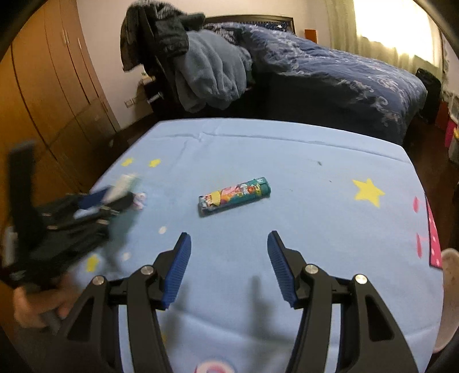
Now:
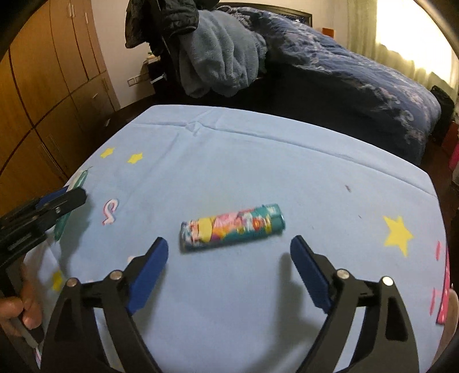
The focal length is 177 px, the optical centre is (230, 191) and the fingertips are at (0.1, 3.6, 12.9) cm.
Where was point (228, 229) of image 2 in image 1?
[231, 195]
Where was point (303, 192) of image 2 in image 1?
[283, 169]
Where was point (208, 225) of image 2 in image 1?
[217, 194]
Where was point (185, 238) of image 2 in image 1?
[202, 205]
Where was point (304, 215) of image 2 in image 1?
[284, 182]
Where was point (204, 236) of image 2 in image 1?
[215, 201]
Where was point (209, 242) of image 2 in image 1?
[219, 205]
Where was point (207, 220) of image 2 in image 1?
[216, 192]
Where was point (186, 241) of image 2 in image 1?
[203, 207]
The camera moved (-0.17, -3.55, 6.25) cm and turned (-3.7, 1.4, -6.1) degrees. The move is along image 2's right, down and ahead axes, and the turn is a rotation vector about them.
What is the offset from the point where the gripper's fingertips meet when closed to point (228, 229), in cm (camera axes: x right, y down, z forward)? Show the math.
In image 1: (231, 195)
Lens distortion: small
Corrected for the turn = (231, 195) rotated by (3.7, -1.4, 6.1) degrees = (227, 183)
Shift in y = 183 - 229 = -46 px
Pixels from centre = 183 - 191 = -8 px
Depth = (focal length · move down - pixels from centre · move ahead) / shift = (177 · (-3.55) - (-8) · 6.25) / (-46) = (-628.35 - (-50)) / (-46) = -578.35 / (-46) = 12.6 cm
Right of the camera = (x - centre x) · depth / focal length = (228 - 230) · 12.6 / 177 = -0.1 cm
Down from the camera = (y - centre y) · depth / focal length = (229 - 191) · 12.6 / 177 = 2.7 cm
Offset = (right, down, depth) - fingertips = (-0.1, 2.7, 12.6) - (0.1, 3.6, 12.9) = (-0.2, -0.9, -0.3) cm
Between the fingers? yes
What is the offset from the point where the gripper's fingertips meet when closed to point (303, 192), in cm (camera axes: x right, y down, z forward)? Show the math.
In image 1: (283, 169)
Lens distortion: small
Corrected for the turn = (283, 169) rotated by (3.7, -1.4, 6.1) degrees = (281, 163)
Shift in y = 163 - 192 = -29 px
Pixels from centre = 163 - 191 = -28 px
Depth = (focal length · move down - pixels from centre · move ahead) / shift = (177 · (-3.55) - (-28) · 6.25) / (-29) = (-628.35 - (-175)) / (-29) = -453.35 / (-29) = 15.6 cm
Right of the camera ≈ 6.9 cm
Down from the camera ≈ 0.2 cm
Offset = (right, down, depth) - fingertips = (6.9, 0.2, 15.6) - (0.1, 3.6, 12.9) = (6.8, -3.4, 2.7) cm
Between the fingers? no
